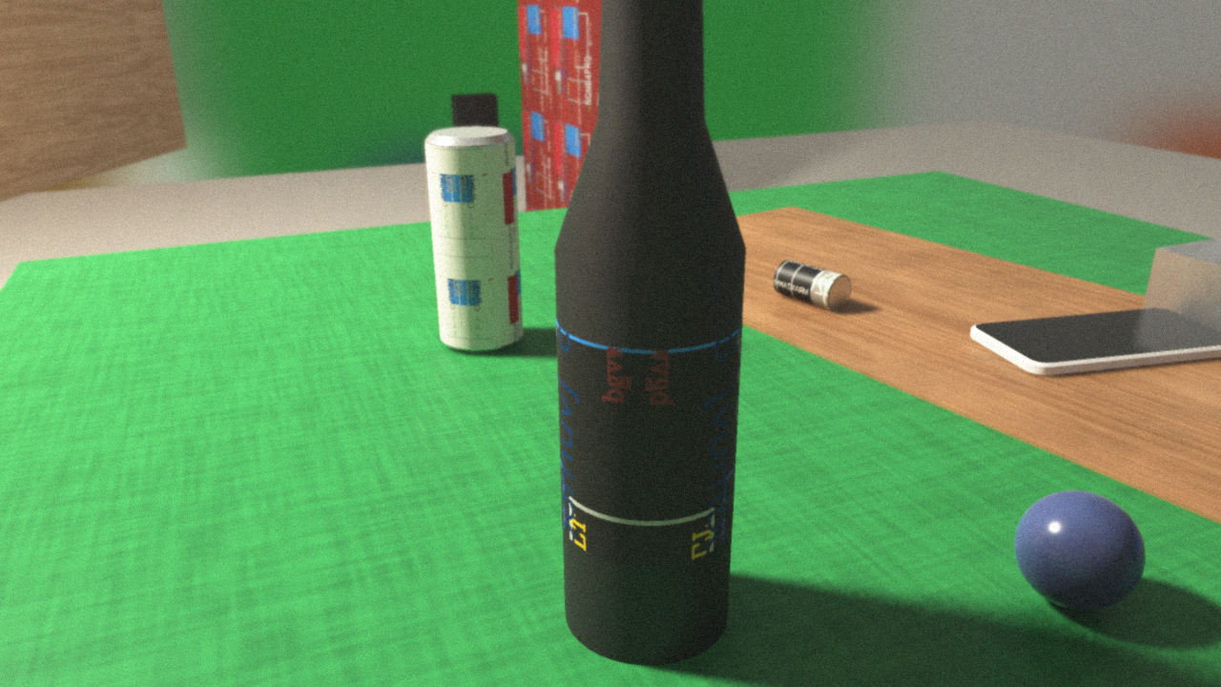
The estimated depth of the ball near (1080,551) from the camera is 12.4 inches.
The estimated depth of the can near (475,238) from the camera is 21.3 inches.
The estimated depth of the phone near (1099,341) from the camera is 22.0 inches.
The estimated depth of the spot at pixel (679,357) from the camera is 10.6 inches.
